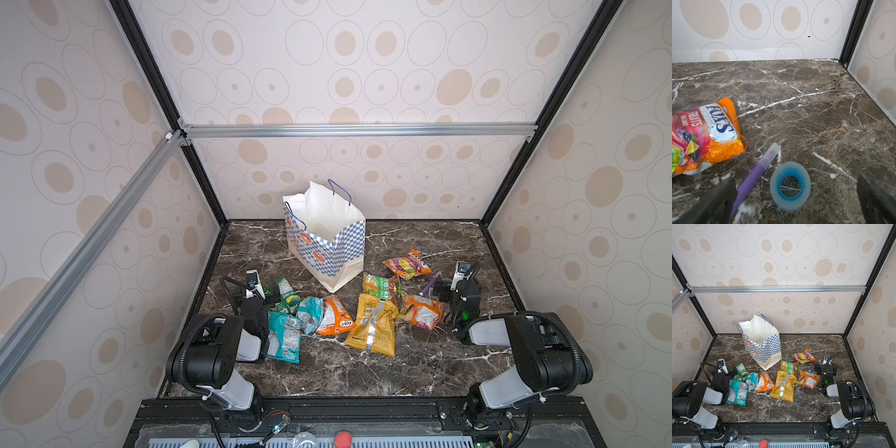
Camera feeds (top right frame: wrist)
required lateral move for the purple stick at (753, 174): left
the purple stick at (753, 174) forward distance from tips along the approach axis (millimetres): 48
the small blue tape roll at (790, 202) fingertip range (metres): 0.064
